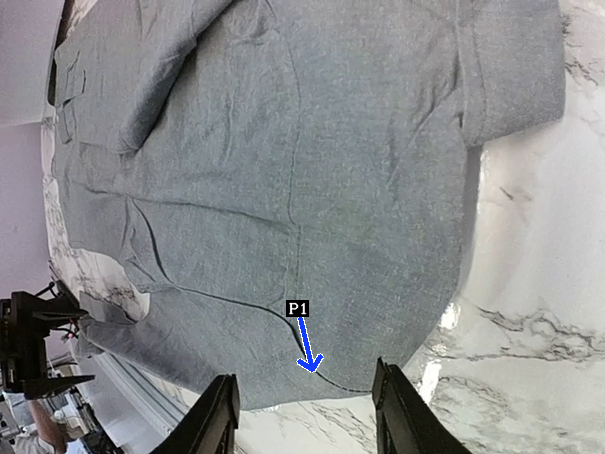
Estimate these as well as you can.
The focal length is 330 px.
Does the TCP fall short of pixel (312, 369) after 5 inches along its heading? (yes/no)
no
